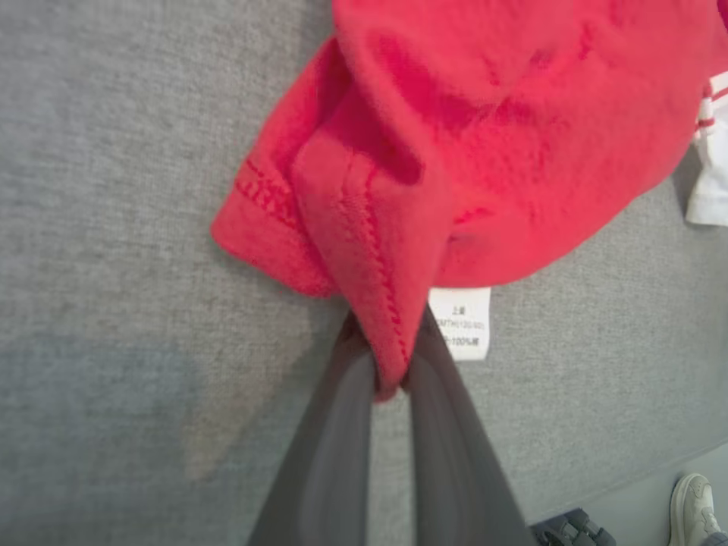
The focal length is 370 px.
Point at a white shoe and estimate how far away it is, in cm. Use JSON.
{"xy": [694, 525], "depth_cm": 71.0}
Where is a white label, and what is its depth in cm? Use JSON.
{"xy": [458, 304], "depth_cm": 11.5}
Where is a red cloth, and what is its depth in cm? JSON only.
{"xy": [478, 122], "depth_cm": 10.7}
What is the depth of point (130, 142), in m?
0.075
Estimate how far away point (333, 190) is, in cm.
7.7
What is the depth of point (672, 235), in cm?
18.3
